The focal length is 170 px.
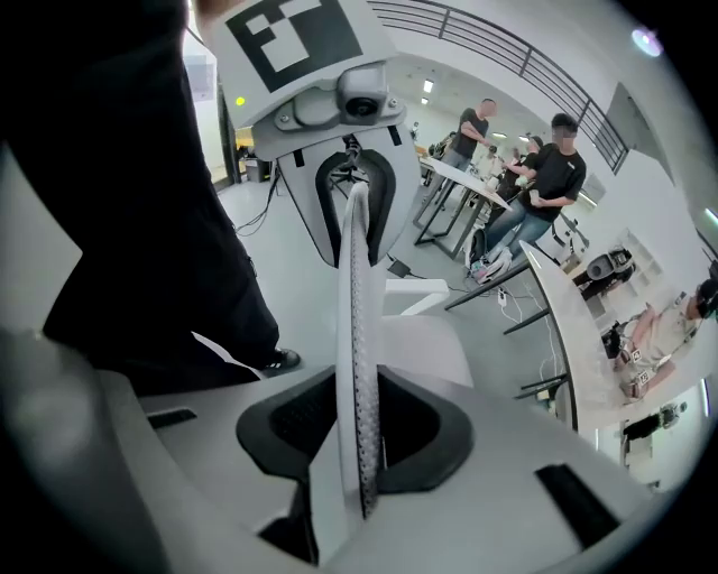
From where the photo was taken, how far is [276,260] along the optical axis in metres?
1.215

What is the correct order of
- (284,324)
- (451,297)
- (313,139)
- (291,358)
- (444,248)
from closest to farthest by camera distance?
(313,139) → (291,358) → (284,324) → (451,297) → (444,248)

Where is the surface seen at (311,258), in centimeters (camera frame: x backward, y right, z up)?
(-129.1, -37.3, 20.2)

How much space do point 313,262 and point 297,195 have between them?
47.21 inches

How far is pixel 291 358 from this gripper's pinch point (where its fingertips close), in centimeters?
83.6

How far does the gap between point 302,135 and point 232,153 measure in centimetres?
253.2

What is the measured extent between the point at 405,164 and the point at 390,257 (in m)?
1.396

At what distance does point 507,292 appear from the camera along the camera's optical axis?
1.572 metres

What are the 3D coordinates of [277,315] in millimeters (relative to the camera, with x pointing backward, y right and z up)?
(-976, -501, -194)

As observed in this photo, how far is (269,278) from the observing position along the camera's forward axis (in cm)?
111.5

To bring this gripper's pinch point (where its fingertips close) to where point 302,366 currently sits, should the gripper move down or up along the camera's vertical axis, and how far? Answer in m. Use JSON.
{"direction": "down", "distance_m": 0.395}

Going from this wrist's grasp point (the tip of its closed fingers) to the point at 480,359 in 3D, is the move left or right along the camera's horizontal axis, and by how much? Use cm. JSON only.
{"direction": "right", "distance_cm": 92.0}

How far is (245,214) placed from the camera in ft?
4.838

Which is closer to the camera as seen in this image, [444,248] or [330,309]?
[330,309]

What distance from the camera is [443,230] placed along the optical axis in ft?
6.609

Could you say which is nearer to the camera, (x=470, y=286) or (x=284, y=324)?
(x=284, y=324)

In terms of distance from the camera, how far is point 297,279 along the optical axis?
1.155 metres

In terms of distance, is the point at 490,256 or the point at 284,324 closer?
the point at 284,324

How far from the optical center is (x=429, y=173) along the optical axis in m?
3.088

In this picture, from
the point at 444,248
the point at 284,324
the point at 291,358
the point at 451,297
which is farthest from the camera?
the point at 444,248

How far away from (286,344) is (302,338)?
0.098 meters

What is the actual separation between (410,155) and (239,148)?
104.13 inches

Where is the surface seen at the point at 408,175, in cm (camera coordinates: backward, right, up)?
(-11.3, 3.8, 8.3)

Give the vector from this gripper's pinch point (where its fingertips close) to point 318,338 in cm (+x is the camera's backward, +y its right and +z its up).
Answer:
(-84.5, -23.3, -26.3)

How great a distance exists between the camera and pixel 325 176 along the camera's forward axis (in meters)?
0.113

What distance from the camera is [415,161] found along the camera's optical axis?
0.108 m

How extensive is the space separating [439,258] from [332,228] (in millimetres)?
1712
